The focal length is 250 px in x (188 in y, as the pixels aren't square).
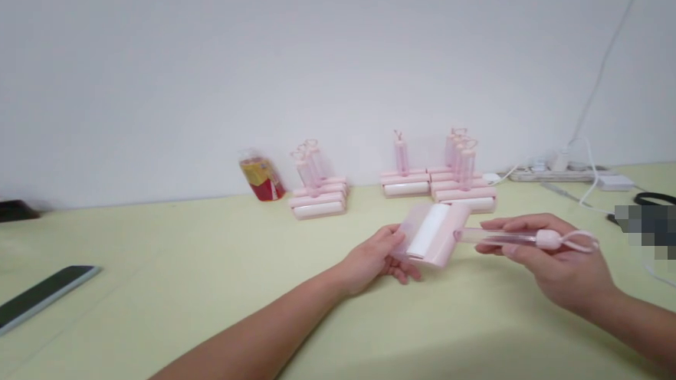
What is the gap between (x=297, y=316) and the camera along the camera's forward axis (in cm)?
27.0

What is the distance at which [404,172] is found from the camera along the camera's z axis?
1.924ft

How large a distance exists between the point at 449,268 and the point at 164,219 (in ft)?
2.182

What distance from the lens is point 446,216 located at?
306mm

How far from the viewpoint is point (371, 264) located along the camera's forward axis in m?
0.296

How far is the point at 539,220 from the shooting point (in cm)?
20.7

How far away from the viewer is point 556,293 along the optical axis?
175mm

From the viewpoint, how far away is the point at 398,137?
1.782 feet

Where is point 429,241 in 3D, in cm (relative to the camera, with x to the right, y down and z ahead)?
(11.3, 8.5, 29.2)

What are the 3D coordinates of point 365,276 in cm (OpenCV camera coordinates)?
(3.3, 14.0, 29.5)

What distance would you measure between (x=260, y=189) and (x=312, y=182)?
0.209 metres

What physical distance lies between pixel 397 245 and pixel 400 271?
0.237 ft

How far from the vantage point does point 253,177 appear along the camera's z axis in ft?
2.236

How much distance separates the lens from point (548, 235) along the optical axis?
0.636 ft

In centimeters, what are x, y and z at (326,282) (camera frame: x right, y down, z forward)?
(-1.3, 14.7, 29.4)
